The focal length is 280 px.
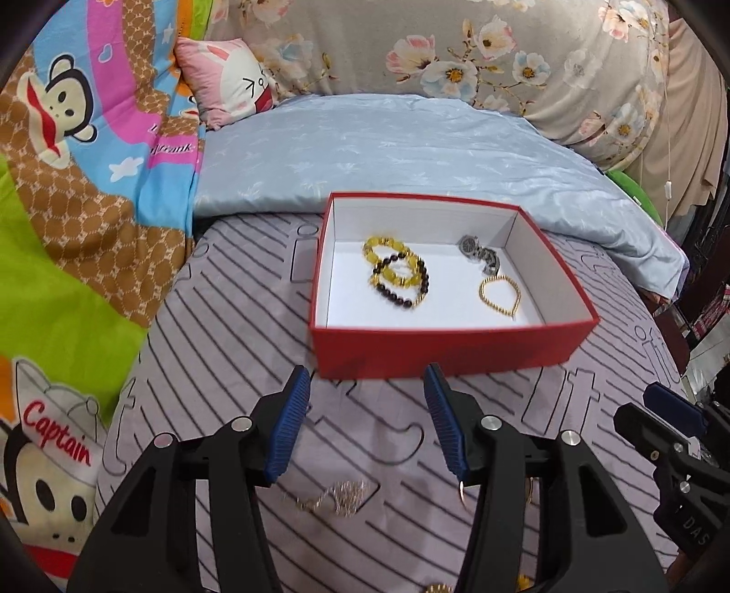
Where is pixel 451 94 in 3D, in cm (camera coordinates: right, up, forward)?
(33.6, 79.2, 85.4)

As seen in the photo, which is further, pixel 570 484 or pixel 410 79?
pixel 410 79

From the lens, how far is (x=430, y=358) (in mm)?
186

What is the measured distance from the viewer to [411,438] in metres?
0.179

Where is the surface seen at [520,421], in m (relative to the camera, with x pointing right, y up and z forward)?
(0.124, -0.100, 0.183)

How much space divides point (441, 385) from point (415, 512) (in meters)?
0.115

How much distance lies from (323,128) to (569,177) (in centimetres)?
64.0

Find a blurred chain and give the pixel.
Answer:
[336, 497]

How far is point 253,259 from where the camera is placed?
29.9cm

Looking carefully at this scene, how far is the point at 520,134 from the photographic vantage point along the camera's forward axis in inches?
30.59

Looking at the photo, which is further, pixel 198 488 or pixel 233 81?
pixel 233 81

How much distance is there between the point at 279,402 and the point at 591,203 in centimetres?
67.5

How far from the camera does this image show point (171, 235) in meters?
0.310

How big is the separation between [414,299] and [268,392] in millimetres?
157

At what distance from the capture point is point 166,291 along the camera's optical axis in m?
0.304

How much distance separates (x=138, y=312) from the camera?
0.275m

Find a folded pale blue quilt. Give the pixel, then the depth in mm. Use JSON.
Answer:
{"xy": [411, 146], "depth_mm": 498}

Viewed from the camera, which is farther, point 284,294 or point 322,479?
point 284,294

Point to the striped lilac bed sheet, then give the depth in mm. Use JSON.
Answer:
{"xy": [228, 329], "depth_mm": 232}

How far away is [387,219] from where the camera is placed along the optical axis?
1.014ft
